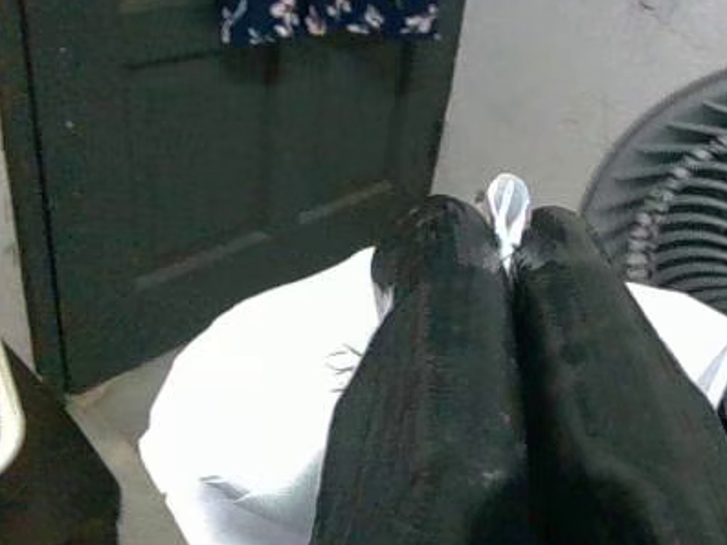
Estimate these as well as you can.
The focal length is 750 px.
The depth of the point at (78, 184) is 0.975 metres.
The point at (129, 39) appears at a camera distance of 0.923 metres.
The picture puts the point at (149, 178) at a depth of 1.045 metres.
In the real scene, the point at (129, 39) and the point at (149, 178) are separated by 0.199 metres, point to point.
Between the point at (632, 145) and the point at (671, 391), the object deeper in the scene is the point at (632, 145).
